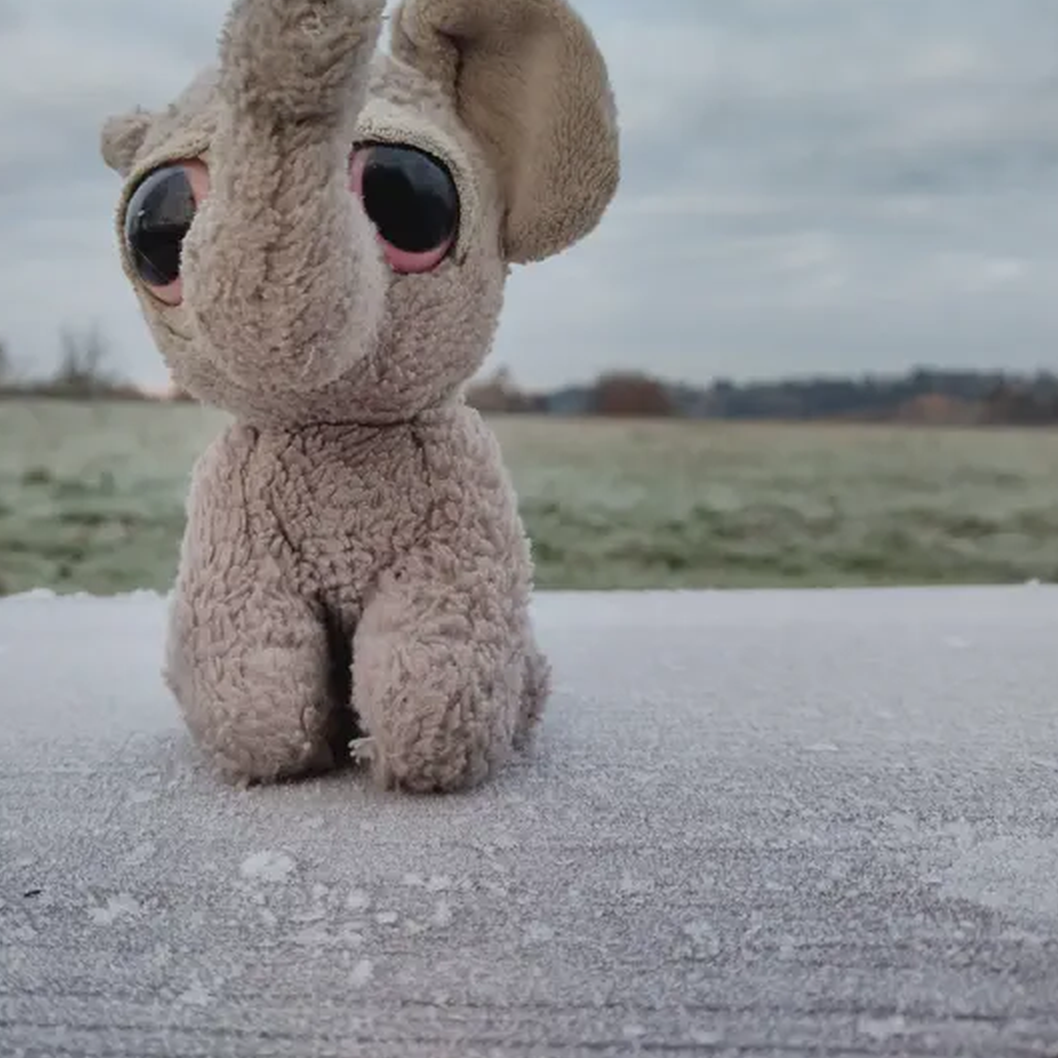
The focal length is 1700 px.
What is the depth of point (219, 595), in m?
0.344
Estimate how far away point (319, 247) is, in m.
0.281
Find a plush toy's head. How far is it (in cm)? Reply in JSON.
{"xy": [359, 187], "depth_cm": 30.8}
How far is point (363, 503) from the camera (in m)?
0.340
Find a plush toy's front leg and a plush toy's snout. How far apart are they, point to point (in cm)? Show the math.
Plush toy's front leg: pixel (247, 637), depth: about 33.7 cm
Plush toy's snout: pixel (287, 179), depth: about 27.8 cm
Offset in the image plane: about 8.2 cm
Depth offset = 33.7 - 27.8 = 5.9 cm
Distance = sqrt(offset in the image plane^2 + depth offset^2) = sqrt(8.2^2 + 5.9^2) = 10.1 cm
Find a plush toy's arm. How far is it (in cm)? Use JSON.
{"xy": [453, 631], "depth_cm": 33.0}
